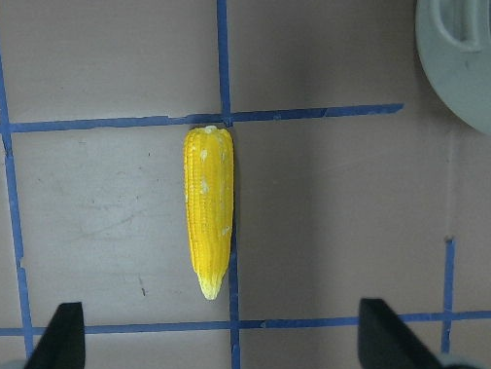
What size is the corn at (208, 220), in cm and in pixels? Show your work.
Actual size ~ 18.1 cm
Endpoints: (208, 127), (208, 299)
Size in the image = 299 - 127 = 172 px
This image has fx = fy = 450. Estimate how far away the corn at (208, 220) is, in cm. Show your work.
Distance = focal length * actual size / size in the image = 450 * 18.1 / 172 = 47.4 cm
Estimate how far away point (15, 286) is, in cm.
51.4
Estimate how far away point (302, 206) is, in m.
0.490
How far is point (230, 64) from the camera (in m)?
0.467
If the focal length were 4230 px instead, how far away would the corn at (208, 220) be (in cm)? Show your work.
Distance = focal length * actual size / size in the image = 4230 * 18.1 / 172 = 445.1 cm
